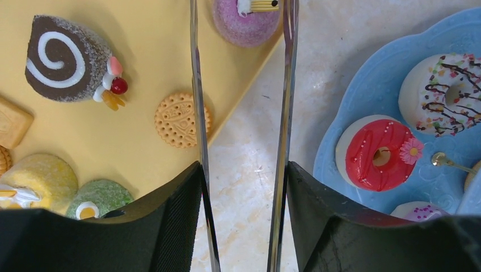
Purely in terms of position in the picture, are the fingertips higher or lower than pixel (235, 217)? higher
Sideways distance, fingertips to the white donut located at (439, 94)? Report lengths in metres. 0.154 m right
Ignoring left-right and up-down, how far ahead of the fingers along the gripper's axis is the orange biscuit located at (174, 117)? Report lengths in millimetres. ~64 mm
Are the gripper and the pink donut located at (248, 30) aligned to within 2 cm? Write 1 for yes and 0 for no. 0
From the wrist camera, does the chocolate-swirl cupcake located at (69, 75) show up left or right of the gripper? left
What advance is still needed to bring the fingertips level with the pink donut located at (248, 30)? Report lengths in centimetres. ~9.5 cm
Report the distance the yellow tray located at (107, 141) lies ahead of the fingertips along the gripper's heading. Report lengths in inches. ~2.2 in
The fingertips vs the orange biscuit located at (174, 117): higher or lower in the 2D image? lower
